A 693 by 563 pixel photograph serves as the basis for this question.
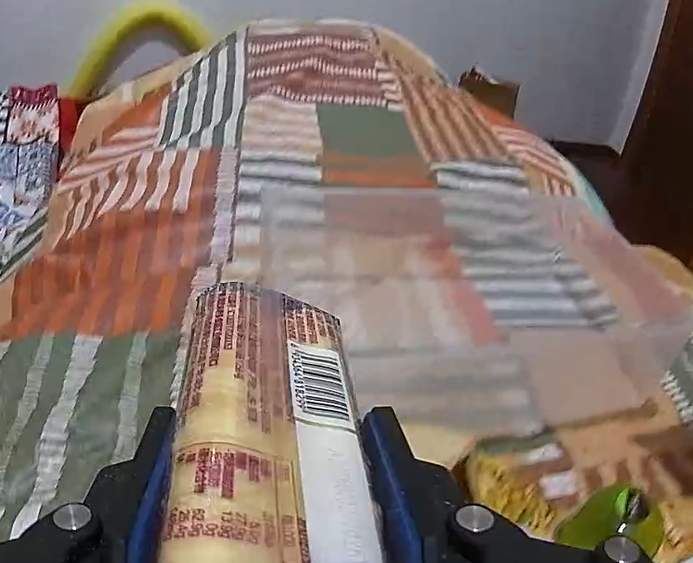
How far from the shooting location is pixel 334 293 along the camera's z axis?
0.362 metres

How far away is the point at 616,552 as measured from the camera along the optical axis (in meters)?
0.068

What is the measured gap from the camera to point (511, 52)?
1803 millimetres

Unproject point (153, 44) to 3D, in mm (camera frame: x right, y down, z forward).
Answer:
(-562, -727, 1339)

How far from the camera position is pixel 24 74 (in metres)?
1.245

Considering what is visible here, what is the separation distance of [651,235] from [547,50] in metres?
0.960

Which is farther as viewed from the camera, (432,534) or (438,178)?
(438,178)

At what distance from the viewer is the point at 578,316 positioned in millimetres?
375

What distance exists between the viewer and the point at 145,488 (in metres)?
0.081

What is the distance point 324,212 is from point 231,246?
0.091 metres

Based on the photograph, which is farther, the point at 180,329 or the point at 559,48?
the point at 559,48

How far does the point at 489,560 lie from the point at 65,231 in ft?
1.580

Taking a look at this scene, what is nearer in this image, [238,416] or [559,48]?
[238,416]

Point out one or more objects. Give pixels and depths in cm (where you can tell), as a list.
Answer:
- green jelly cup [607,504]: 17.5 cm
- empty clear plastic bin [442,289]
- patchwork blanket [111,256]: 38.1 cm

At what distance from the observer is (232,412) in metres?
0.100

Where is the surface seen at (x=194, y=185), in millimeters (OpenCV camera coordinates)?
(-132, -86, 429)

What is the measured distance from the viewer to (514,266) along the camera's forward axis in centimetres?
42.8

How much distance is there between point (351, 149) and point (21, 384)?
0.395 metres
